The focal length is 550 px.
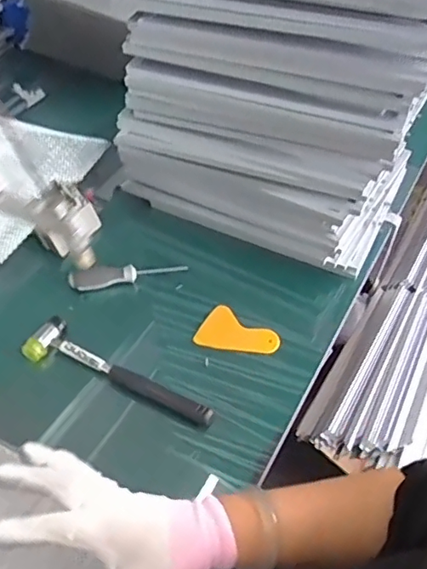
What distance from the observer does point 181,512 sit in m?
0.425

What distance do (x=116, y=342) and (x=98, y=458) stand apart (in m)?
0.305

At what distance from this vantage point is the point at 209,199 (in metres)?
0.785

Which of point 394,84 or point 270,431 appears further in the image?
point 270,431

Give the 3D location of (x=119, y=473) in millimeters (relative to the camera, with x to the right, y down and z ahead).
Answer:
(-213, 429, 1218)

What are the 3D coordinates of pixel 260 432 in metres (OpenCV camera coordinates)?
(0.098, 0.308, 1.112)

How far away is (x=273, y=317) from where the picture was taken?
88.5 cm

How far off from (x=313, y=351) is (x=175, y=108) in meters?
0.448

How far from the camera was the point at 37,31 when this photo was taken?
1092 mm

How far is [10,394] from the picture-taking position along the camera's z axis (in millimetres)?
1154

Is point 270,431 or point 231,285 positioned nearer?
point 231,285

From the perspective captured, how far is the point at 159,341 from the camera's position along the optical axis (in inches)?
41.94

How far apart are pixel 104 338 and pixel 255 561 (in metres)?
0.713

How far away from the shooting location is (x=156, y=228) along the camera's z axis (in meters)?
0.879

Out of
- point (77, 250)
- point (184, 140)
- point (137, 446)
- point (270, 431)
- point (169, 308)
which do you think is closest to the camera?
point (77, 250)

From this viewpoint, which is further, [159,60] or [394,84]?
[159,60]

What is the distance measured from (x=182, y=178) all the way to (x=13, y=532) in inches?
20.67

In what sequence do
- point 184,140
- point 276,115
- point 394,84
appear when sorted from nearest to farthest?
point 394,84 < point 276,115 < point 184,140

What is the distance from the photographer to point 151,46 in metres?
0.657

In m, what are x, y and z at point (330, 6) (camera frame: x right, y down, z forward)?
(0.116, -0.273, 0.564)

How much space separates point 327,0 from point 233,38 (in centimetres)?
10.8

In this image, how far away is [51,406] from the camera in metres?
1.172

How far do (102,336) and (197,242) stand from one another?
0.329m
